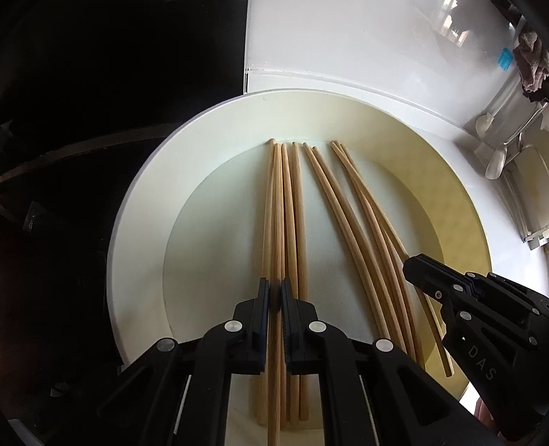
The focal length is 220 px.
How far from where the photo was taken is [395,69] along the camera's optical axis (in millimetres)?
226

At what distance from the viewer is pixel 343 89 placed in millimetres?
263

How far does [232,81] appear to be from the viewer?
0.183m

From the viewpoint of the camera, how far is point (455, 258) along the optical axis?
0.160 meters

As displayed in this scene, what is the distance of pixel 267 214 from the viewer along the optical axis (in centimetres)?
16.5

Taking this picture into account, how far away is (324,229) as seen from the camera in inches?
6.69

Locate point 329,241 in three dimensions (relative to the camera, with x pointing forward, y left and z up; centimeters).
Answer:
(16.6, -4.3, -1.4)

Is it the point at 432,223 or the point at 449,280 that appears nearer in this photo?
the point at 449,280

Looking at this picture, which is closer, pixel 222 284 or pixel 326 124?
pixel 222 284

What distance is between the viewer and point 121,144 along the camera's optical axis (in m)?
0.214

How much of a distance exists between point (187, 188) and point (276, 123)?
3.78 inches

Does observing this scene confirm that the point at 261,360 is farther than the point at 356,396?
Yes

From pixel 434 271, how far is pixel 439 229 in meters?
0.111

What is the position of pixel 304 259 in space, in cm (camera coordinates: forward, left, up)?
(15.3, -2.1, -2.6)

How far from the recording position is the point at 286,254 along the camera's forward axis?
154 mm

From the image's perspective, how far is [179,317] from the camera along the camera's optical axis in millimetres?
130

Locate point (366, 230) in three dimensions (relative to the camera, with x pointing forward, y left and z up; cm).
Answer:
(17.4, -7.8, -0.6)

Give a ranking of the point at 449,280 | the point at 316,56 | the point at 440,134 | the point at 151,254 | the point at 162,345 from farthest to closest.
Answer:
the point at 440,134
the point at 316,56
the point at 151,254
the point at 449,280
the point at 162,345

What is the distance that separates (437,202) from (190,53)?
11.11 inches

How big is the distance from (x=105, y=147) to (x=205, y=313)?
25.3 centimetres

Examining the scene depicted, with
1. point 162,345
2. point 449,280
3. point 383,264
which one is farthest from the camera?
point 383,264

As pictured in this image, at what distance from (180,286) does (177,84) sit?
0.193 meters

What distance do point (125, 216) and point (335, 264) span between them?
146 mm
